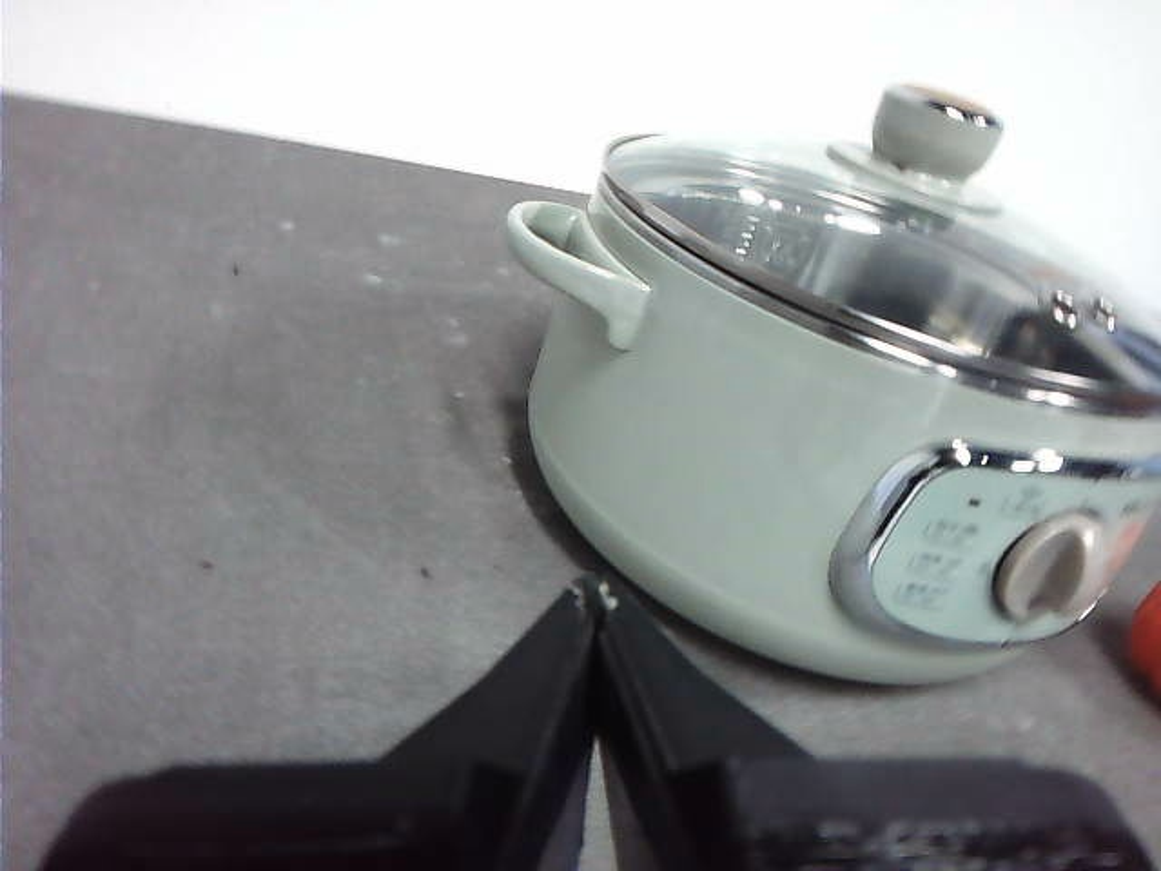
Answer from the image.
- In a left-to-right mirrored copy of this picture, which half holds the knob near (1049, 572): left or right?
- left
- Which way should the camera pan to bring the pot near (840, 409) to the centre of the view, right or left?
- right
- Suppose the lens faces south horizontally: is the knob near (1049, 572) more to the west or east of the image centre?
- west
